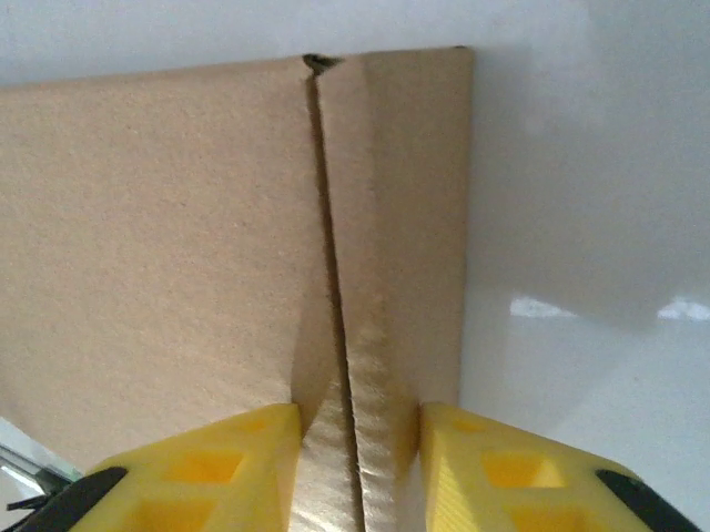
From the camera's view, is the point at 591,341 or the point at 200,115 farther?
the point at 591,341

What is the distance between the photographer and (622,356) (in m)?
0.101

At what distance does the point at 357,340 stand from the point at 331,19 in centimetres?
7.8

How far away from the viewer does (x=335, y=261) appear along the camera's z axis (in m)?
0.072

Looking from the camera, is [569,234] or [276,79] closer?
[276,79]

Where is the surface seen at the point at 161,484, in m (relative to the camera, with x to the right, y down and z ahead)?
(-0.027, 0.031, 0.060)

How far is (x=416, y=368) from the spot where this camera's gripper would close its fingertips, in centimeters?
1.8

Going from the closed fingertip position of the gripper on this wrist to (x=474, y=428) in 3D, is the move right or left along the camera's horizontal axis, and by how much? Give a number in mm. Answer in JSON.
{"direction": "right", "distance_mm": 20}

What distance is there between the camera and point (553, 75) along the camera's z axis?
0.085 m

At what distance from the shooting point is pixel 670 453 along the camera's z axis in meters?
0.105

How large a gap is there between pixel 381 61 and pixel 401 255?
0.100 ft

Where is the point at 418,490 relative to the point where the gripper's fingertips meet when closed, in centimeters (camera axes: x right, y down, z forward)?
(1.4, 1.9, 0.8)

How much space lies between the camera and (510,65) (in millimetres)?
89

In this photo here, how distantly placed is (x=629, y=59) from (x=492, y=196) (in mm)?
36

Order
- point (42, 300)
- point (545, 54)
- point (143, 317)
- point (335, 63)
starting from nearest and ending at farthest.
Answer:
point (335, 63) < point (545, 54) < point (143, 317) < point (42, 300)

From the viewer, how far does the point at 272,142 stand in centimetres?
6.9

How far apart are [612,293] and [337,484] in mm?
75

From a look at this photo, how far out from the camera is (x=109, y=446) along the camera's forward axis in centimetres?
17.5

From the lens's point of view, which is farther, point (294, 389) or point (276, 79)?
point (294, 389)

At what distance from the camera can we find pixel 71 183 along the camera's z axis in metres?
0.107

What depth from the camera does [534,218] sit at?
0.099 m

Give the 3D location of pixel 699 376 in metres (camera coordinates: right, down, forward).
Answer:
(0.076, 0.024, 0.094)

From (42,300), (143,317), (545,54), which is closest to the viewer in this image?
(545,54)

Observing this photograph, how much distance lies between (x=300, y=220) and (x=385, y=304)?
2.0cm

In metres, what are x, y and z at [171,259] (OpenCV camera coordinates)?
(-0.040, -0.001, 0.097)

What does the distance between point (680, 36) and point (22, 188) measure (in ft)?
0.519

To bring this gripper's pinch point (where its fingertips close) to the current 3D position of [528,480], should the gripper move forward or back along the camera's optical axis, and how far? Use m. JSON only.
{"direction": "back", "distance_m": 0.023}
